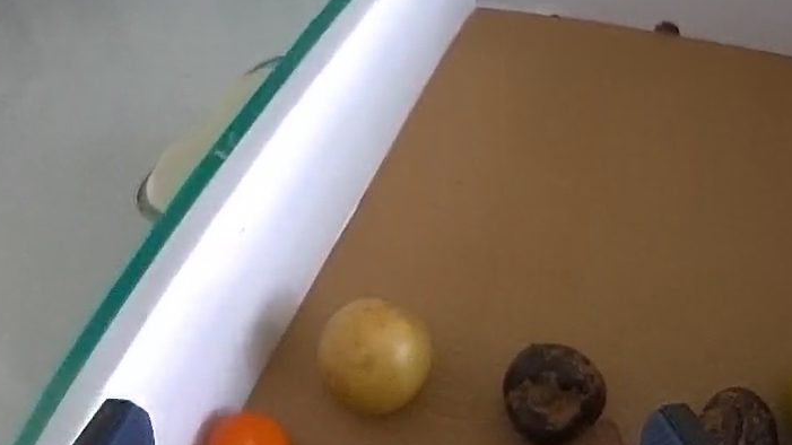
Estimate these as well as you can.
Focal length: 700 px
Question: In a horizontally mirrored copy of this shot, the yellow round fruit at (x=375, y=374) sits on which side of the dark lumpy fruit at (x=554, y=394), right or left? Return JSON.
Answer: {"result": "right"}

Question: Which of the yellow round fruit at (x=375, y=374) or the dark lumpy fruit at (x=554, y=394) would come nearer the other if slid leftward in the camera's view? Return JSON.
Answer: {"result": "the dark lumpy fruit"}

